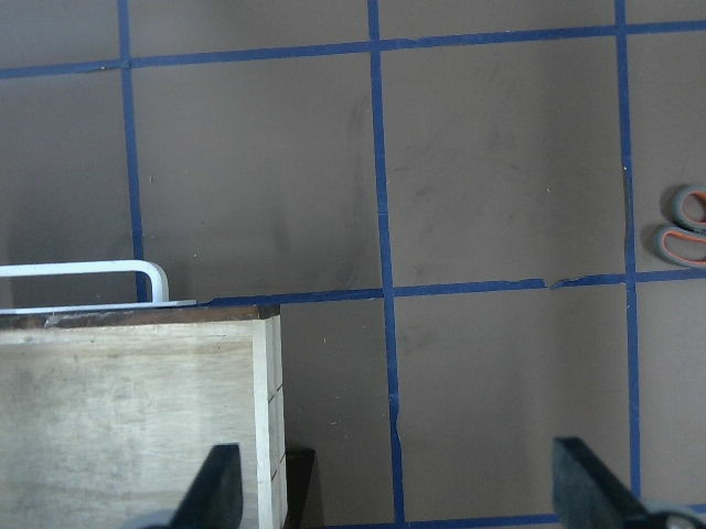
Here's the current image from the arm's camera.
What depth would a depth sensor at the camera report for point (36, 32) in inches?

Depth: 19.4 inches.

Where along the depth axis is point (412, 486), counting from the camera in inches?

I'd say 20.3 inches.

I want to know how far point (260, 215) is from the camera. (in inches)

Around 19.7 inches.

what depth is point (51, 294) at
(in inches)

It's roughly 19.9 inches from the lens.

